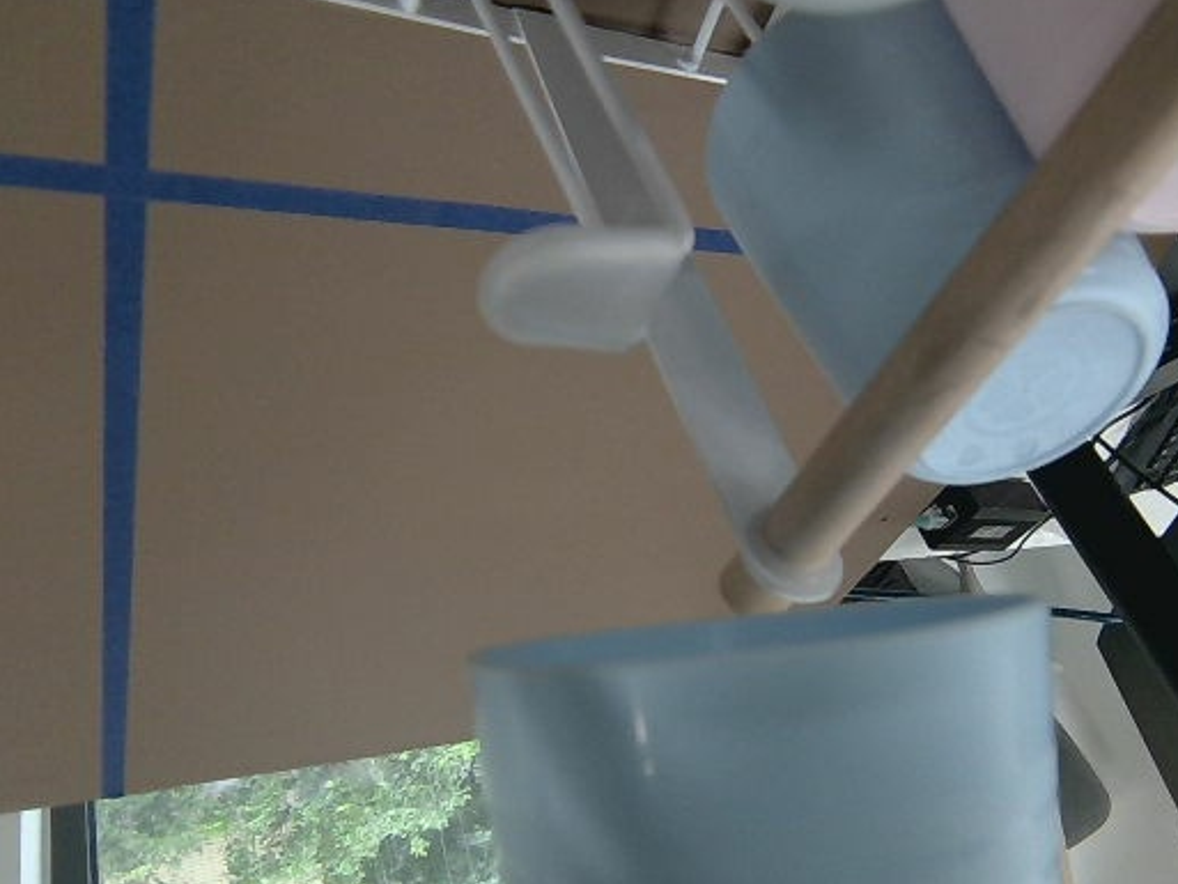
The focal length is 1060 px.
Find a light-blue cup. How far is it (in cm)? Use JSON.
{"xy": [775, 816], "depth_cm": 9.1}
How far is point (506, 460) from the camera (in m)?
0.427
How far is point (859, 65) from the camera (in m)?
0.190
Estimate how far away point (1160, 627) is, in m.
0.558
